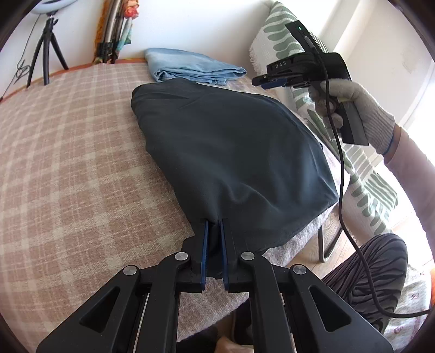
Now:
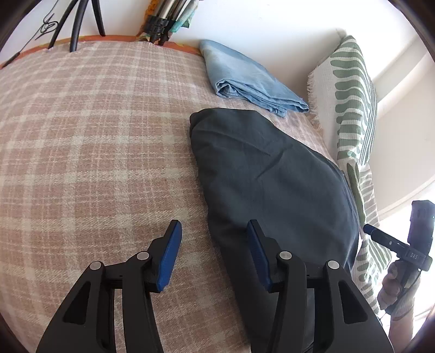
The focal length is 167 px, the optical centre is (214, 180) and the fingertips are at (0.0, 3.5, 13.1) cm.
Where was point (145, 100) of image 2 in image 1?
[103, 97]
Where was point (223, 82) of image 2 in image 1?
[159, 71]
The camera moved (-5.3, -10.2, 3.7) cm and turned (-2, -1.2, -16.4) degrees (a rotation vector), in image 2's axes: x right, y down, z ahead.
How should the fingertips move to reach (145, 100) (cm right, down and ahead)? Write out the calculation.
Match in image 1: (103, 97)
Lens distortion: too large to triangulate
Depth ≈ 17.8 cm
Right of the camera ≈ -8.6 cm
Down from the camera ≈ -9.9 cm
Offset = (right, down, depth) - fingertips = (-8.6, -9.9, 17.8) - (0.0, 3.5, 13.1) = (-8.6, -13.4, 4.7) cm
Would the fingertips close on that exact spot? no
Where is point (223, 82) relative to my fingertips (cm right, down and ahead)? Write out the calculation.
Match in image 1: (159, 71)
Lens distortion: too large to triangulate
Depth ≈ 23.9 cm
Right of the camera ≈ 1.5 cm
Down from the camera ≈ -16.0 cm
Offset = (right, down, depth) - fingertips = (1.5, -16.0, 23.9) - (0.0, 3.5, 13.1) = (1.5, -19.5, 10.8) cm
Would the fingertips close on that exact spot? no
